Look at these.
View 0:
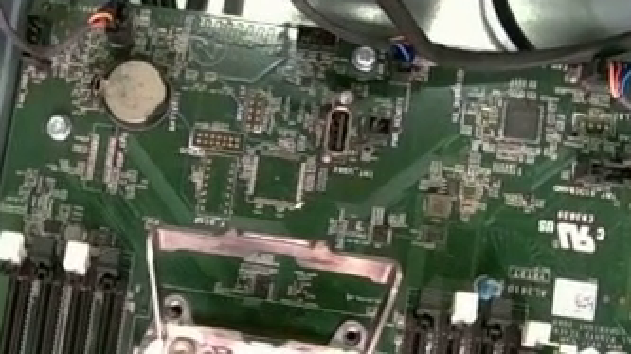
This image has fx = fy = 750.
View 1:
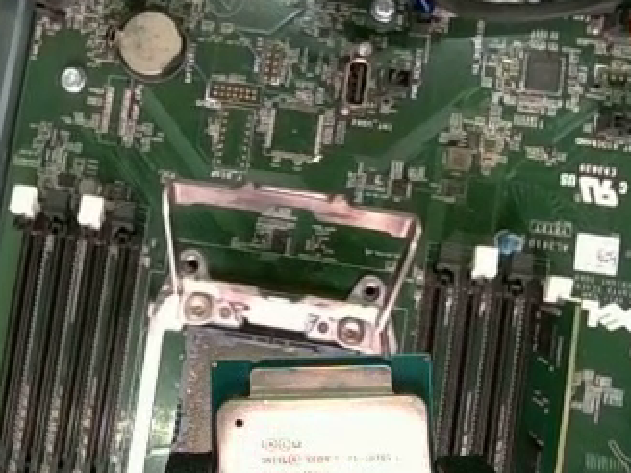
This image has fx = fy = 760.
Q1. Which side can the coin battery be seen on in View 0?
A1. left

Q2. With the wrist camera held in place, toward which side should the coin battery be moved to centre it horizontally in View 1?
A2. right

